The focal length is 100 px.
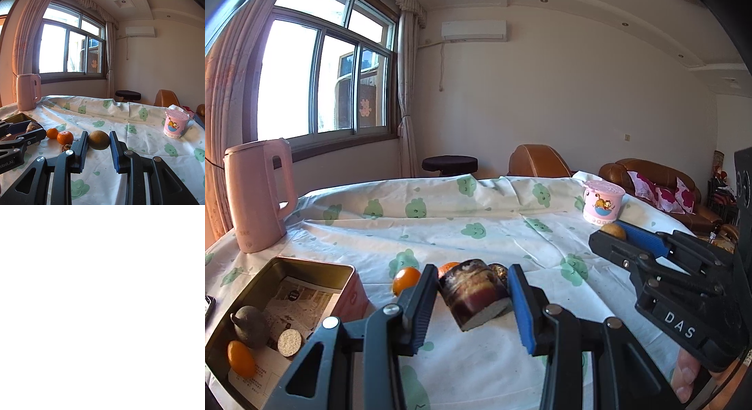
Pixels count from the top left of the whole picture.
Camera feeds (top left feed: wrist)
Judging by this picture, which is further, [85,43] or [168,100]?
[85,43]

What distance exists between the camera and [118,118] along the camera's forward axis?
409mm

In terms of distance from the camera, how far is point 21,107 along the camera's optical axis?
42.4cm

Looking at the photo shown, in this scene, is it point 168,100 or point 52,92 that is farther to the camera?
point 52,92

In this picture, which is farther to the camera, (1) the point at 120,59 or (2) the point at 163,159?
(1) the point at 120,59

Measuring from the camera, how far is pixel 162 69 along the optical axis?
76.28 inches

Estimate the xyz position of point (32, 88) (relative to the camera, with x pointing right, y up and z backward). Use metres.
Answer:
(-0.409, 0.092, -0.462)

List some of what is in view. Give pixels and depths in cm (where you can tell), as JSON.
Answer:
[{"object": "tangerine", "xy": [64, 137], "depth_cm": 22.4}, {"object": "dull brownish-yellow round fruit", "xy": [98, 140], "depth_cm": 10.2}, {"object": "kumquat", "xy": [52, 133], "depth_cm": 25.0}, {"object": "wrinkled brown fruit", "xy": [66, 147]}]

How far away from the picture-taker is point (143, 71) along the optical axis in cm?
221.3

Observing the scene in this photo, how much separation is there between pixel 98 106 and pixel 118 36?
2707mm

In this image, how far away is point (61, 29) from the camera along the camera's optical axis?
4.077 ft

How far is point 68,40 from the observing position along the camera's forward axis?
138.7cm

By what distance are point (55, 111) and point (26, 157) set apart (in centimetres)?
31.4

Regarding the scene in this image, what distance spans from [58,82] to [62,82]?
0.233 ft

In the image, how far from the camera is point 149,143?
254 millimetres

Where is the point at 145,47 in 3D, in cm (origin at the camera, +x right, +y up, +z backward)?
(110.7, 144.0, -202.7)

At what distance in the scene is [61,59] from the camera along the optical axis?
143.2 cm

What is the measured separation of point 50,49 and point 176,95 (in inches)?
108.36
